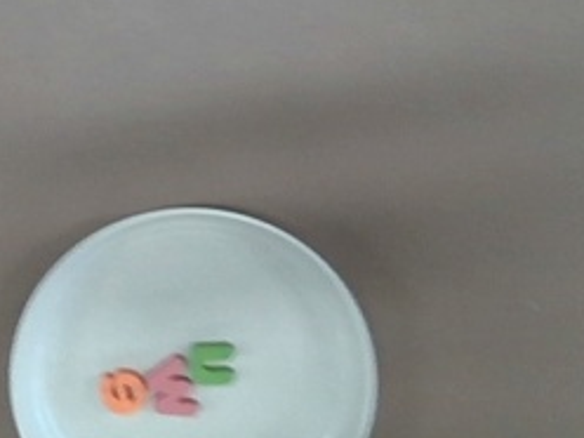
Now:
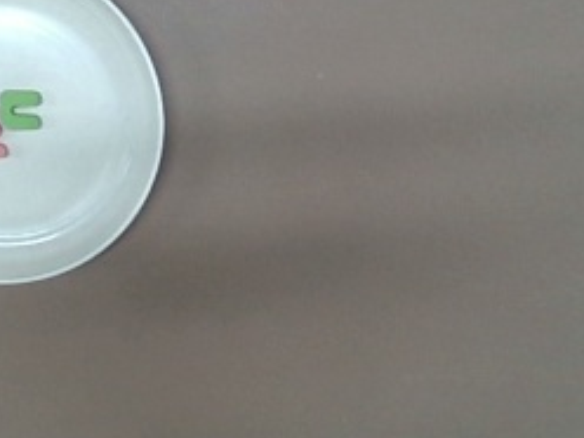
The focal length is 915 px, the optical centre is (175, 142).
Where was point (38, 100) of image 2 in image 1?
[231, 351]
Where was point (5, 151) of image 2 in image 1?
[196, 409]
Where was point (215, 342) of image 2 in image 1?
out of view
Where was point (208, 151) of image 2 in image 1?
[415, 395]
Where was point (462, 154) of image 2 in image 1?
out of view
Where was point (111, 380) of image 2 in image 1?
out of view
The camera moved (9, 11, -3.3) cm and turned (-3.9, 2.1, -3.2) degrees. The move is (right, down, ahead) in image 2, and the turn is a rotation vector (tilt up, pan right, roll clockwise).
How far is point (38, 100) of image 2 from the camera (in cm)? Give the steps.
Same point in image 1: (231, 351)
Lens distortion: small
Without the rotation = (231, 351) rotated by (3.9, -2.1, 3.2) degrees = (187, 288)
Disparity in y = 288 - 100 = 188 px
Pixels from centre = 288 - 142 = 146 px
Depth = (focal length × move down - pixels from centre × move ahead) / disparity = (915 × 11 - 146 × (-3.3)) / 188 = (10065 - (-481.8)) / 188 = 10546.8 / 188 = 56.1 cm
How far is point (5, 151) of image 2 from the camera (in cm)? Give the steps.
Same point in image 1: (196, 409)
Lens distortion: small
Without the rotation = (196, 409) rotated by (3.9, -2.1, 3.2) degrees = (149, 342)
Disparity in y = 342 - 151 = 191 px
Pixels from centre = 342 - 142 = 200 px
Depth = (focal length × move down - pixels from centre × move ahead) / disparity = (915 × 11 - 200 × (-3.3)) / 191 = (10065 - (-660)) / 191 = 10725 / 191 = 56.2 cm
